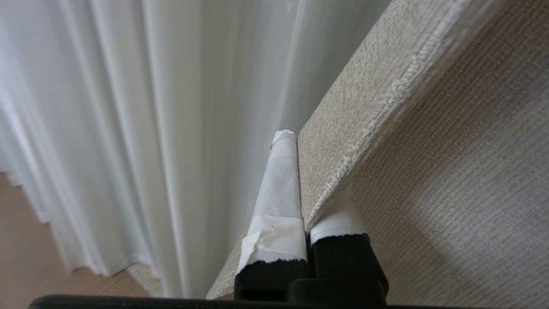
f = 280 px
1. Compute the depth of point <222, 211> in camera coordinates. (Unit: metres)
0.558
2. How far does the camera sit from point <235, 192>, in metres?
0.525
3. Estimate the distance from the camera to point <76, 286>. (Unit: metres)
1.132
